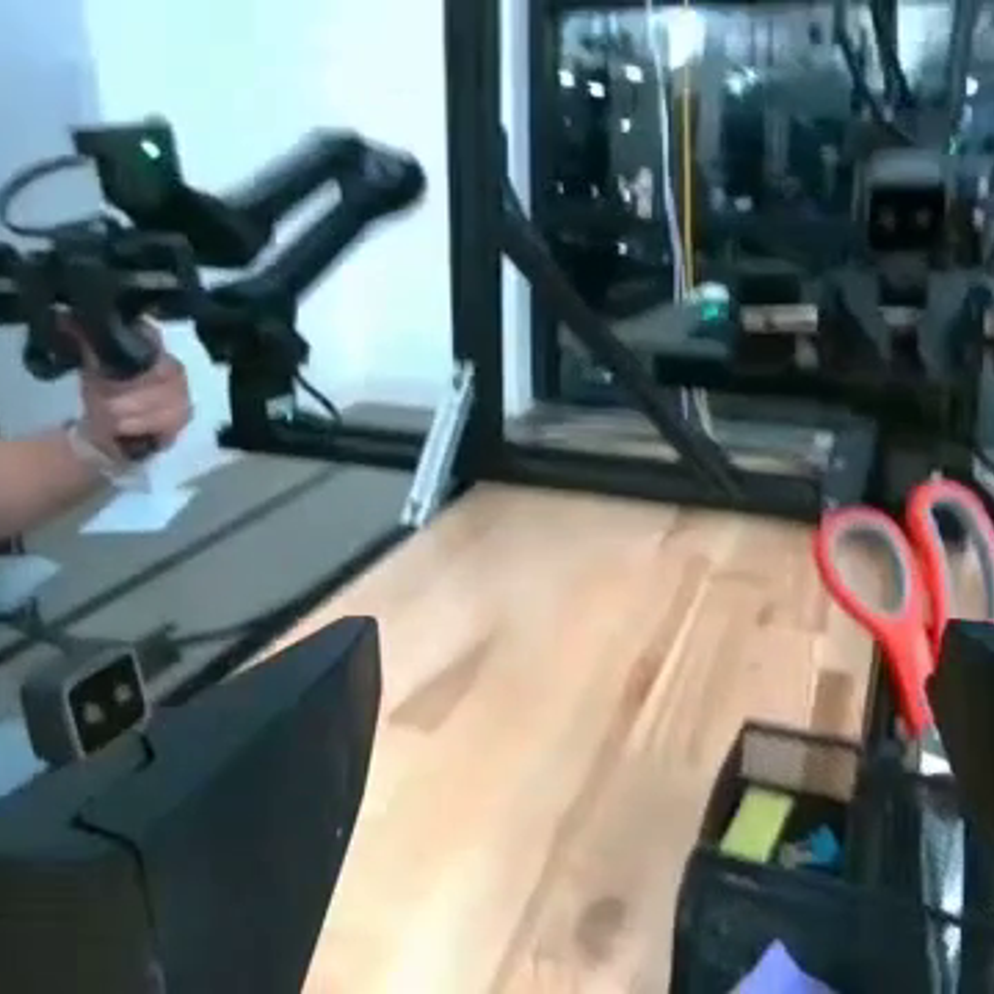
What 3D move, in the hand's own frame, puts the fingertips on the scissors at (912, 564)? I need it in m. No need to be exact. Right by 0.12 m, down by 0.09 m, forward by 0.23 m
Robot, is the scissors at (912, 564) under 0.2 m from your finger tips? No
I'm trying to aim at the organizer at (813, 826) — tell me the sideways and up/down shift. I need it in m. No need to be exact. Right by 0.09 m, down by 0.22 m
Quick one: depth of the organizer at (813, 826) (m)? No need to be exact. 0.39 m
